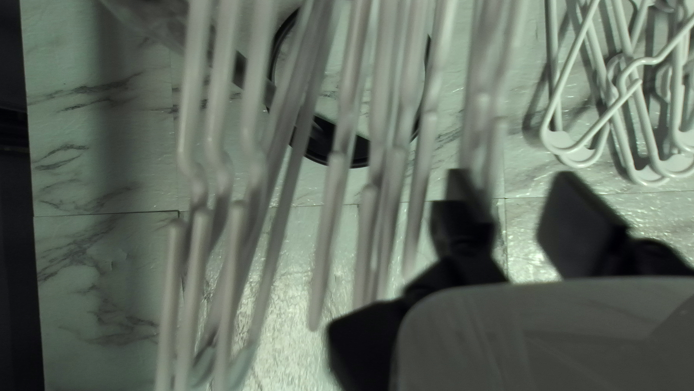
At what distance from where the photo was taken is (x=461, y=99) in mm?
353

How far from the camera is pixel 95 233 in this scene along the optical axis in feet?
1.31

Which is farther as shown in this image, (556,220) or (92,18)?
(92,18)

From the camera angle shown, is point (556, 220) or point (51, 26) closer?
point (556, 220)

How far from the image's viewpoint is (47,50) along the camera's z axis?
15.75 inches

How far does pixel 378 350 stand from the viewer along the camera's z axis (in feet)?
0.31

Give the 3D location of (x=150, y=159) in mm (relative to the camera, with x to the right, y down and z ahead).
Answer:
(-194, -46, 391)

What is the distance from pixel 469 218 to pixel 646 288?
0.05 metres

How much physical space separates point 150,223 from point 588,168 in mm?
407

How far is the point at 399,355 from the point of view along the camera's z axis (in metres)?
0.08

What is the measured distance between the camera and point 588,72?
33.7 cm

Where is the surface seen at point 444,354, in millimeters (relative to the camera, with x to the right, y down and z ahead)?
(17, 27, 72)

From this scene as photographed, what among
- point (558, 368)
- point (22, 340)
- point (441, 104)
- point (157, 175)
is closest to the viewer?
point (558, 368)

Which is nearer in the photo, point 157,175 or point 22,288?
point 157,175

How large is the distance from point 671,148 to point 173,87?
0.45 metres

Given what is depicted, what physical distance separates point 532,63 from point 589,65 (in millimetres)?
46

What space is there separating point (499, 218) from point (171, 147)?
31.6 cm

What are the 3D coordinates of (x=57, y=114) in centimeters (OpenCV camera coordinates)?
(-29.3, -9.2, 40.1)

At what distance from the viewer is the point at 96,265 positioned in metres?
0.40

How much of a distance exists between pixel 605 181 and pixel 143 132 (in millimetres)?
427

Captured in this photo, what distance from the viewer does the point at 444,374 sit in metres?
0.07

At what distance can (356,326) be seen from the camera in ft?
0.34

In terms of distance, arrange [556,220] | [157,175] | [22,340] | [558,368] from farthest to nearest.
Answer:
[22,340] > [157,175] > [556,220] > [558,368]
